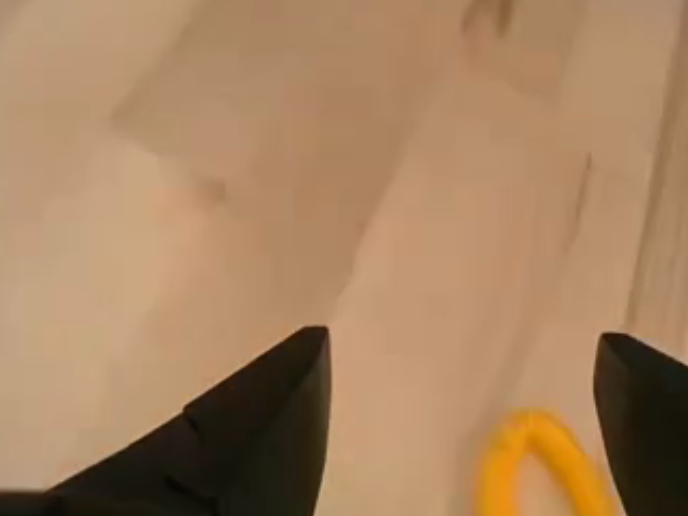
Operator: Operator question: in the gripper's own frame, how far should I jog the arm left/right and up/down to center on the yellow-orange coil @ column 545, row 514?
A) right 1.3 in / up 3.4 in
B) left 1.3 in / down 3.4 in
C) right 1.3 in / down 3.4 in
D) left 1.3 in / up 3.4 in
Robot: C) right 1.3 in / down 3.4 in
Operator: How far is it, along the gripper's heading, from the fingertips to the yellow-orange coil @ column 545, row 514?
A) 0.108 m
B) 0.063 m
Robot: B) 0.063 m
